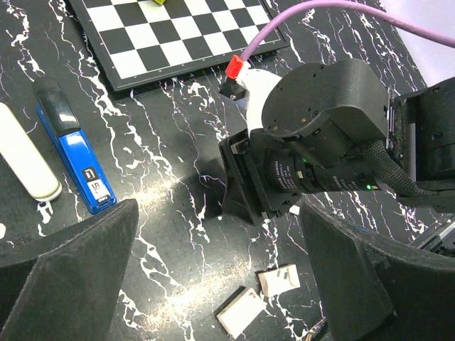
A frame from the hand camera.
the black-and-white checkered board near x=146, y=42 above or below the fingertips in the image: above
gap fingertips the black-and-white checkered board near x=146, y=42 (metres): 0.32
